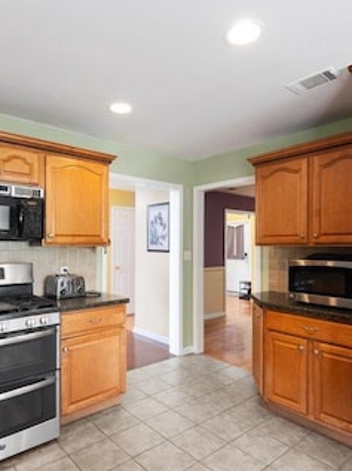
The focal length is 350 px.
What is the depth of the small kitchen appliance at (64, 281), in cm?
302.0
